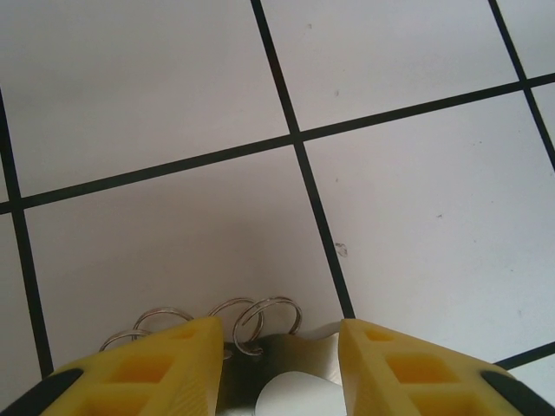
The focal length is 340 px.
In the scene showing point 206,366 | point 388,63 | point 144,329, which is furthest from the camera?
point 388,63

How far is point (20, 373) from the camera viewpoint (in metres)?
0.108

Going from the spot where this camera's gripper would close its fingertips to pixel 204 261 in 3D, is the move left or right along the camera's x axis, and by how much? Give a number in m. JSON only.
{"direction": "left", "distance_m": 0.026}

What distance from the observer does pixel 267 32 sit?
13.4cm

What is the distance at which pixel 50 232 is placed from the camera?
0.379ft

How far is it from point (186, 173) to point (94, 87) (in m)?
0.047

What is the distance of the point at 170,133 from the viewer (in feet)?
0.408

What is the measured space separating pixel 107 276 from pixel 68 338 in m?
0.023

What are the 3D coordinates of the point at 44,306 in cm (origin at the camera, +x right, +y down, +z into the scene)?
(-7.6, 3.2, 11.2)

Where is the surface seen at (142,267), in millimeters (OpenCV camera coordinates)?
(-45, 20, 116)

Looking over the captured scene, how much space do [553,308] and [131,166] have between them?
0.539ft

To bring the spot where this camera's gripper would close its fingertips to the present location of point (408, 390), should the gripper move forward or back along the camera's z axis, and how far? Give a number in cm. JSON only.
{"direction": "back", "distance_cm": 3.5}

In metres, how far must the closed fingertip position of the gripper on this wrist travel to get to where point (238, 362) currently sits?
0.030

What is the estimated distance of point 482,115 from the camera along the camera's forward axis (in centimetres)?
13.7

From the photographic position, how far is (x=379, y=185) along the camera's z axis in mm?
129

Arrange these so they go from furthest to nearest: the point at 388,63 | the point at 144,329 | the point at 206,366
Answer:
the point at 388,63 > the point at 144,329 > the point at 206,366

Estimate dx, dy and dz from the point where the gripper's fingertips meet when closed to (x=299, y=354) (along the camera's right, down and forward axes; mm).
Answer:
(7, 15, 23)

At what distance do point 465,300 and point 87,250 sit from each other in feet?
0.444

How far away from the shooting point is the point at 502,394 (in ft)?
0.188

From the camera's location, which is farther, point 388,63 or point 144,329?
point 388,63

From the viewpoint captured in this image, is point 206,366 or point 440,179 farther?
point 440,179

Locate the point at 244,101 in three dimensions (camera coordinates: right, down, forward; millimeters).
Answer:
(-12, -41, 129)

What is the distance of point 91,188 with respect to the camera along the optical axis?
119 millimetres

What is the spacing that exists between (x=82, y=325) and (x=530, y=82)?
195mm

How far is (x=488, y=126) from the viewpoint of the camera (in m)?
0.137

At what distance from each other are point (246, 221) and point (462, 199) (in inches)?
3.26
